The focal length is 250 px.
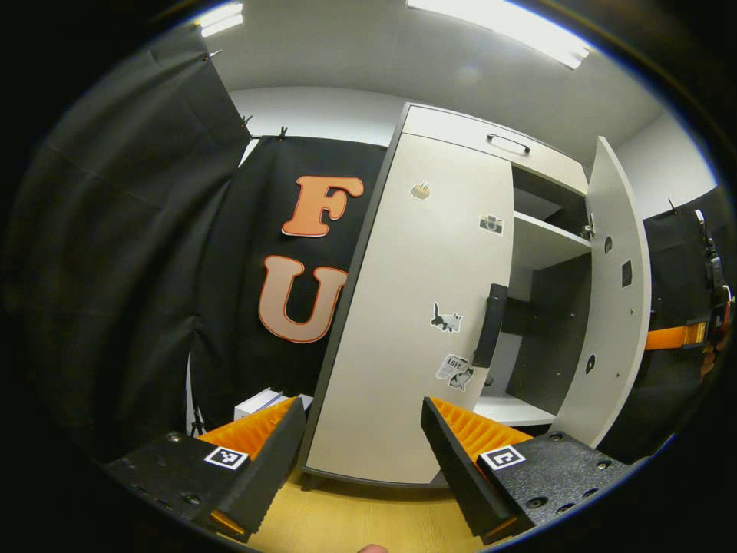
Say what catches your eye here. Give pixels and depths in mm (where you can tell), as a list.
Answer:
- white shelf [544, 242]: 460 mm
- floor [360, 522]
- pale beige shoe cabinet [414, 307]: 381 mm

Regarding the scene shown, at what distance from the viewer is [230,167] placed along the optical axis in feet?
2.66

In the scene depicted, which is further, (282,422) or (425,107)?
(425,107)

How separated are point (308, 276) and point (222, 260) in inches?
13.54

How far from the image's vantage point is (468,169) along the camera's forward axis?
430mm

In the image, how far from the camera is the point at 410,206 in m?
0.41

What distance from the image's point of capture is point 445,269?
391 mm

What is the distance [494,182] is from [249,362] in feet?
3.33

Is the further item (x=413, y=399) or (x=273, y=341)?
(x=273, y=341)

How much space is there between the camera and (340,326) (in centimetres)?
38.2

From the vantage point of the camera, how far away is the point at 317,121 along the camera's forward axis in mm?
1136

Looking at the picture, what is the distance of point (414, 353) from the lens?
14.41 inches

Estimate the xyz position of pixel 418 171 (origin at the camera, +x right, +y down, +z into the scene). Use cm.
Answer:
(9.6, -23.1, 43.0)

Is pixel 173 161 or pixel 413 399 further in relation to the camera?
pixel 173 161

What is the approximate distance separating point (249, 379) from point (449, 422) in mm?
952

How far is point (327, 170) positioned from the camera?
94.8cm

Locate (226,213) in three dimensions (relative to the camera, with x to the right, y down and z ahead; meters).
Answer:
(-0.554, -0.283, 0.815)

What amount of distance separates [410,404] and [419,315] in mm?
172
